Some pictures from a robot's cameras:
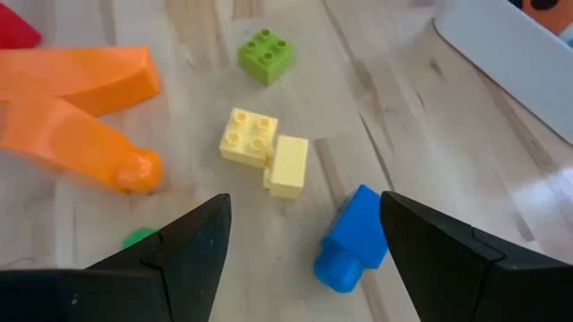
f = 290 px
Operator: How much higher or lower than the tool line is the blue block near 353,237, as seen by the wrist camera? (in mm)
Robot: 42 millimetres down
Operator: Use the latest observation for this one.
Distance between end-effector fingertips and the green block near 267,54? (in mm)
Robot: 148 millimetres
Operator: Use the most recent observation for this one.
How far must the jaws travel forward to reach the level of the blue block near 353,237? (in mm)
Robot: 41 millimetres
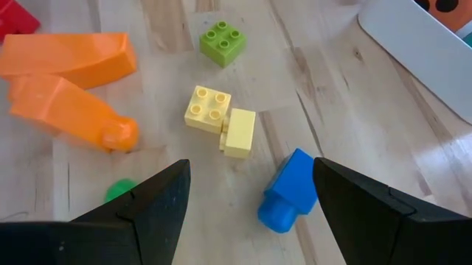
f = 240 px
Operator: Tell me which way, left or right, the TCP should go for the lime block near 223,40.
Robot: left
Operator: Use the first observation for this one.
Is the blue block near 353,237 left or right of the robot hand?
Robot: right
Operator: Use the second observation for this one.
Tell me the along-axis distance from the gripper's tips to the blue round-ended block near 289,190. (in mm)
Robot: 49 millimetres
